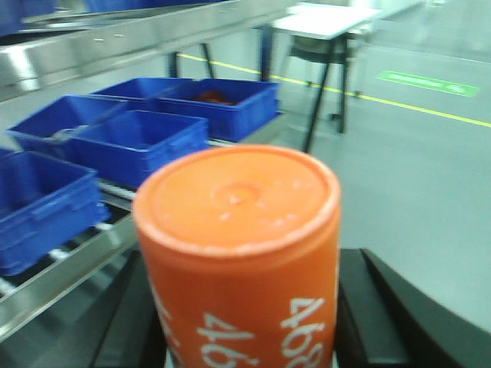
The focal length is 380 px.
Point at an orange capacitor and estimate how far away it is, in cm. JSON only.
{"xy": [238, 222], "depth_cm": 7.8}
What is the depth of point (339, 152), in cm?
301.4
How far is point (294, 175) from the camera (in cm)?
9.1
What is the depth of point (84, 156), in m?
1.326
